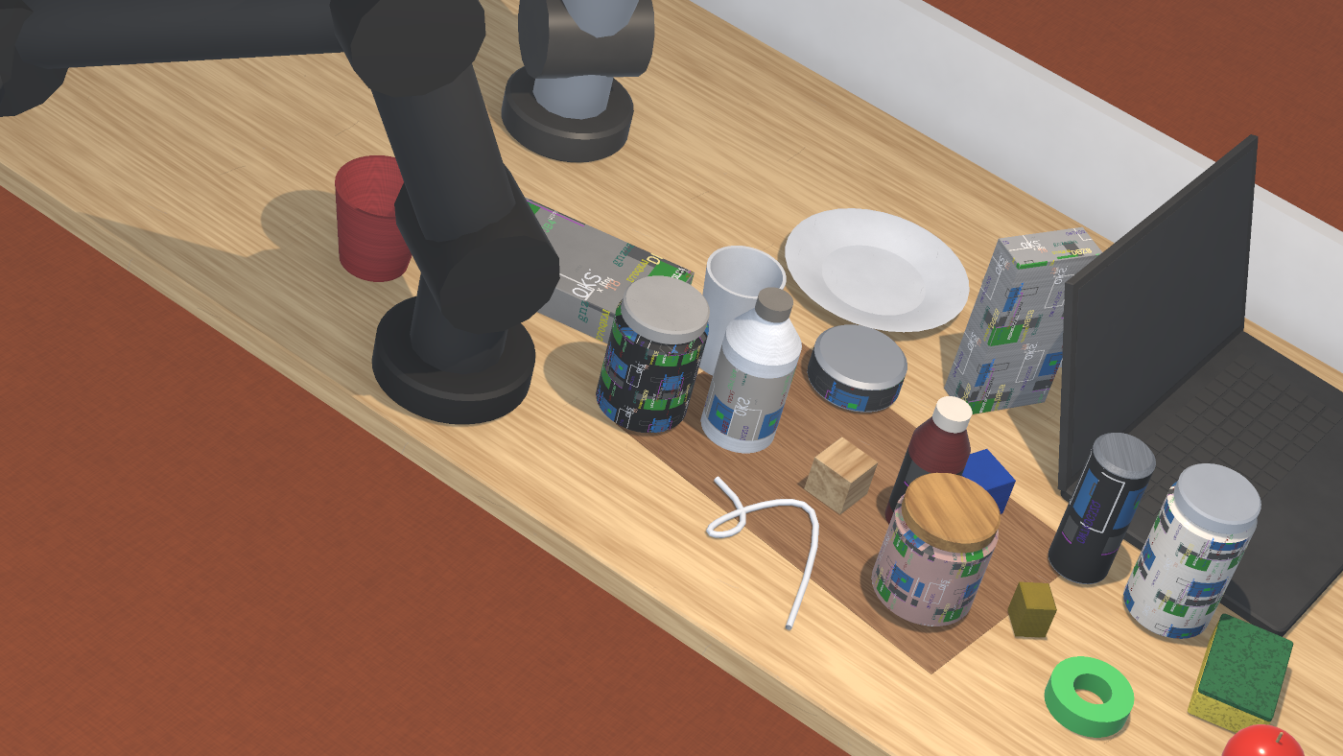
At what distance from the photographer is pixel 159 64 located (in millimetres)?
2483

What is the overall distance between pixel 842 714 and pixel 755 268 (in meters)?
0.441

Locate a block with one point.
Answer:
(840,475)

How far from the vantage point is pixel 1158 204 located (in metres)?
2.527

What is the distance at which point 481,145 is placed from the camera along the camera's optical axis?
203.4cm

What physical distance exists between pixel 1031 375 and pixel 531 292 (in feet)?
1.591

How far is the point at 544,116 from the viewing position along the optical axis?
8.152ft

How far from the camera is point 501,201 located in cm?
208.7

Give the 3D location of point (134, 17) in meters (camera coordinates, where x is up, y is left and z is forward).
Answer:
(0.270, 0.402, 1.962)

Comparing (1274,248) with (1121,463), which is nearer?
(1121,463)

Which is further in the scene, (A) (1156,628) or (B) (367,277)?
(B) (367,277)

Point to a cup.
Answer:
(370, 219)

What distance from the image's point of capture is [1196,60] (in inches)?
164.39

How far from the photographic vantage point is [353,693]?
286.4 cm

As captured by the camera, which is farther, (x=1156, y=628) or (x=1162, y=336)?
(x=1162, y=336)

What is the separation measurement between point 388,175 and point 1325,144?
2.167 m

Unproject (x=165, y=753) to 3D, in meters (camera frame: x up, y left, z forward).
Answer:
(-0.394, 0.531, 2.752)

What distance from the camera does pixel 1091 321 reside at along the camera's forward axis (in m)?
2.217

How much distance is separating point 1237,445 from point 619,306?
0.591 meters
